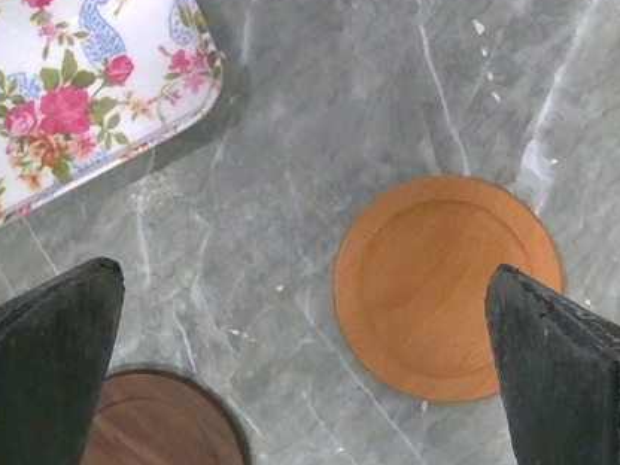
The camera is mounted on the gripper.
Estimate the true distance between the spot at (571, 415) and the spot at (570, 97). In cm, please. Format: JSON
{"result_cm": 19.1}
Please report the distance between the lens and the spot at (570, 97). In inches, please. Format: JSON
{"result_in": 10.1}
